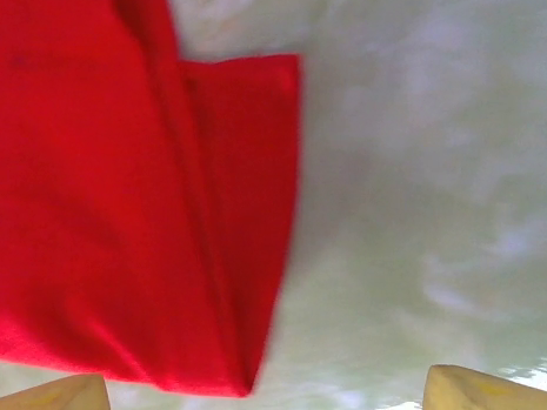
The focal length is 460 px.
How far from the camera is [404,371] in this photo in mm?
145

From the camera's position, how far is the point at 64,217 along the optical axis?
167mm

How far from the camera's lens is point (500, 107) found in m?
0.141

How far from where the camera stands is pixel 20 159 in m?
0.172

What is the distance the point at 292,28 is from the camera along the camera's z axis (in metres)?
0.154

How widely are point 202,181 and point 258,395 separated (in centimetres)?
7.5

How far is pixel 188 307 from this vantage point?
6.08 inches

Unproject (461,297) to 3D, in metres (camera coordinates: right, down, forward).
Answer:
(0.058, 0.029, 0.142)

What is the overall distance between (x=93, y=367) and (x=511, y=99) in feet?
0.534

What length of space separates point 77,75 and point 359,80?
10.1 centimetres

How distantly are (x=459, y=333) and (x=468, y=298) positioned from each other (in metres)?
0.011

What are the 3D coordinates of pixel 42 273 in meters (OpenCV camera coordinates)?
(-0.086, 0.025, 0.166)

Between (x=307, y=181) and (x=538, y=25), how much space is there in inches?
3.26

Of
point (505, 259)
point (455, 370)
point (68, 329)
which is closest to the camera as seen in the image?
point (455, 370)

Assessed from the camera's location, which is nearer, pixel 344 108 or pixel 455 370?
pixel 455 370

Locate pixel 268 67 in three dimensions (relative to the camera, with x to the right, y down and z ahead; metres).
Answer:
(-0.002, -0.046, 0.153)

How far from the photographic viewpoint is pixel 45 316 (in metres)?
0.161

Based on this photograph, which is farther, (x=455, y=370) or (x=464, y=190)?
(x=464, y=190)

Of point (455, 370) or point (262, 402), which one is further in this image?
point (262, 402)

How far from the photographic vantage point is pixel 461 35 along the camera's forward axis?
143mm

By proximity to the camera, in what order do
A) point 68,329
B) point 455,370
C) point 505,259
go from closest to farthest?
point 455,370 < point 505,259 < point 68,329

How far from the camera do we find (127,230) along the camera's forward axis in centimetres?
16.0

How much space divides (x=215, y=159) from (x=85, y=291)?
0.068 metres
